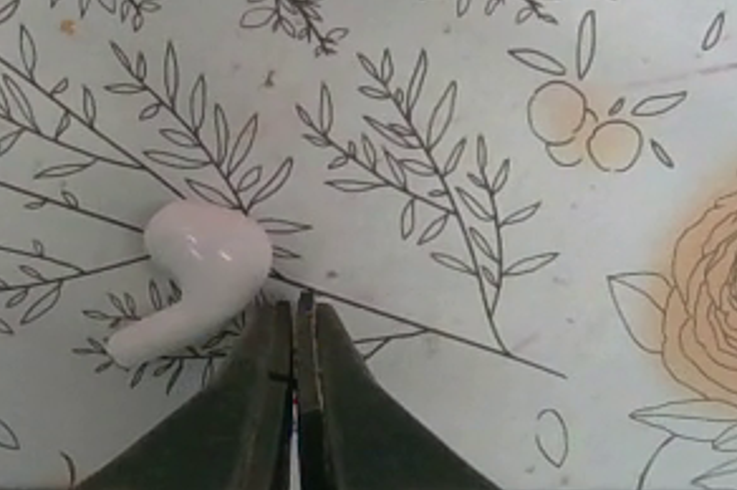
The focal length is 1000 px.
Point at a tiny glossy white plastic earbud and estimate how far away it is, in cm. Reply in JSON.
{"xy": [215, 251], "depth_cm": 14.9}
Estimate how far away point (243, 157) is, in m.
0.149
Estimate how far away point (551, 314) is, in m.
0.157
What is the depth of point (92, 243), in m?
0.152
